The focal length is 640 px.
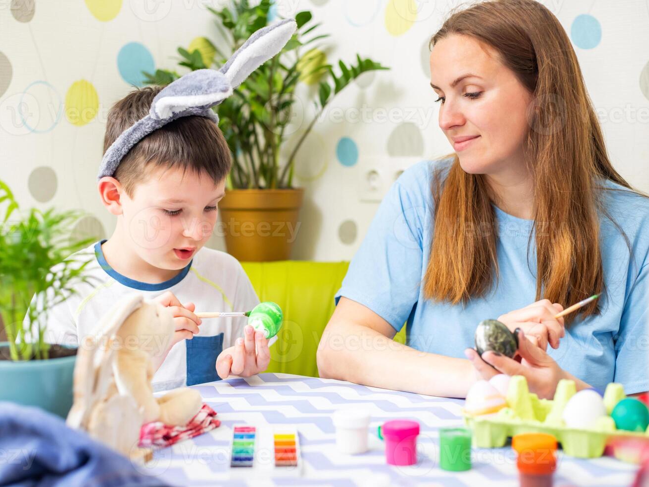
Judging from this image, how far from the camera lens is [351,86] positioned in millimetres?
2103

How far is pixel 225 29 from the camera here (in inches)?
85.7

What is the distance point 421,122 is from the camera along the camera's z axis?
200 centimetres

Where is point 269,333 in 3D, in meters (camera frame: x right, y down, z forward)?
(-0.10, 0.16, 1.15)

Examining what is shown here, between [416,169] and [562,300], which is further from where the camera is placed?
[416,169]

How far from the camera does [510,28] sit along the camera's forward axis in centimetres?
122

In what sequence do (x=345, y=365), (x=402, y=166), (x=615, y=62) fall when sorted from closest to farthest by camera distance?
(x=345, y=365), (x=615, y=62), (x=402, y=166)

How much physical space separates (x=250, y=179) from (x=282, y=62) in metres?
0.43

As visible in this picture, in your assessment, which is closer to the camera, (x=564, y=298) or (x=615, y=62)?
(x=564, y=298)

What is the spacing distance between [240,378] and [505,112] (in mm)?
701

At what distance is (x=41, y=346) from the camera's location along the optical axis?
658mm

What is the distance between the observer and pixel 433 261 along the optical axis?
127 cm

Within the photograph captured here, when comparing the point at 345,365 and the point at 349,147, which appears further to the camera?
the point at 349,147

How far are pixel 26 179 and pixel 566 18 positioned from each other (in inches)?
58.1

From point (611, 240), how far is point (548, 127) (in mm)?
251

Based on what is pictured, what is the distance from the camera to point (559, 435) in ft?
2.38

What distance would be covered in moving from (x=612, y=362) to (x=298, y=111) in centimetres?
135

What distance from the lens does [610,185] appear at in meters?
1.32

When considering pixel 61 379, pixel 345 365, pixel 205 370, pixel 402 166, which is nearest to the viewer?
pixel 61 379

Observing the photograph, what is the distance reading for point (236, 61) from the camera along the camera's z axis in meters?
1.11

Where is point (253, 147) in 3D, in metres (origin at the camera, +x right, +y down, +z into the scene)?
(-0.25, -0.33, 2.21)

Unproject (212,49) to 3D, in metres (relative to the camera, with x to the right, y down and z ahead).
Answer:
(-0.37, -0.65, 2.13)

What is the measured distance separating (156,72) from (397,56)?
745 mm
